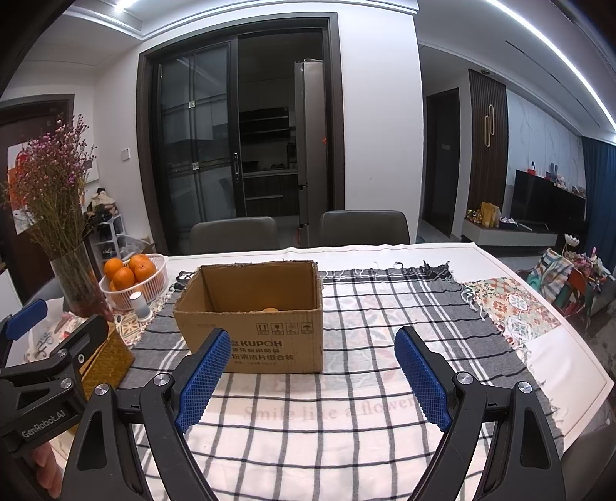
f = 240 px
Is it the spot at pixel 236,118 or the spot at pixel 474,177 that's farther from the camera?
the spot at pixel 474,177
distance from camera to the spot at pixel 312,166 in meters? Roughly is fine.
1.7 m
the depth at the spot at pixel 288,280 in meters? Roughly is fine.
0.5 m
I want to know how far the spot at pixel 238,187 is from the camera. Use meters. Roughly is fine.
1.6 m
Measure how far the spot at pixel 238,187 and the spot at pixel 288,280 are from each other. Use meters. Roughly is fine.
1.4 m
